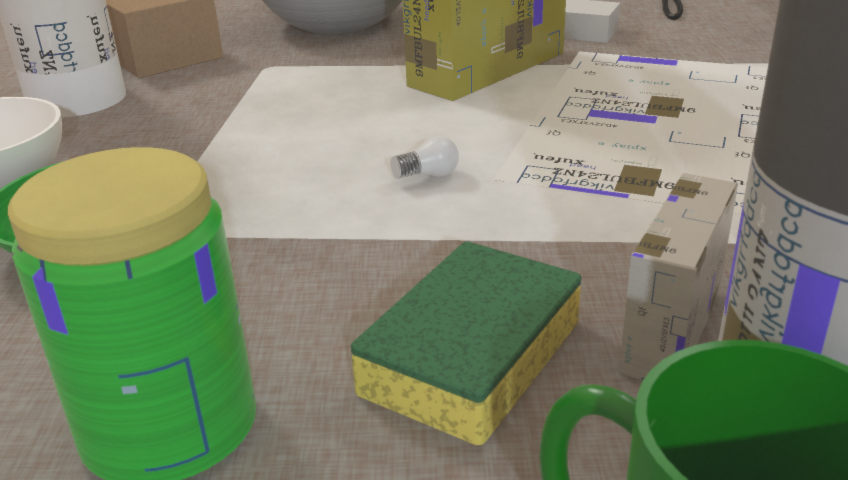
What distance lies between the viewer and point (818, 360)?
25.8cm

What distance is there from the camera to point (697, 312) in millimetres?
418

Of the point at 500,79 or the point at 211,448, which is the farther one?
the point at 500,79

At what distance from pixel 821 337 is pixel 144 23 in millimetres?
712

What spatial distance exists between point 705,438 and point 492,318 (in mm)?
150

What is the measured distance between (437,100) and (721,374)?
519 millimetres

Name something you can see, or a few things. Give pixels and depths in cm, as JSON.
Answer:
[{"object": "sponge", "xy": [467, 340], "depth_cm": 40.5}]

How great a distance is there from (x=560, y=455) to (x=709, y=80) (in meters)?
0.566

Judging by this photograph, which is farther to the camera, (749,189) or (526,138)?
(526,138)

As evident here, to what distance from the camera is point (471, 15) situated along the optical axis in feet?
2.395

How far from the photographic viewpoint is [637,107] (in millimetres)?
725

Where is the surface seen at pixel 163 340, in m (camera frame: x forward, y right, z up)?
(0.335, -0.103, -0.040)

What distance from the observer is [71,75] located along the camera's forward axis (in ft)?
2.417

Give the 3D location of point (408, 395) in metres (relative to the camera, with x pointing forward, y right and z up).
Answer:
(0.398, -0.007, -0.073)

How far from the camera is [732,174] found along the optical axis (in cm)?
61.2

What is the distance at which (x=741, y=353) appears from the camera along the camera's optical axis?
0.875ft

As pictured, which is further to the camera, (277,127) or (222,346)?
(277,127)

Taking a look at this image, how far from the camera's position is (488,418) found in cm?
38.5
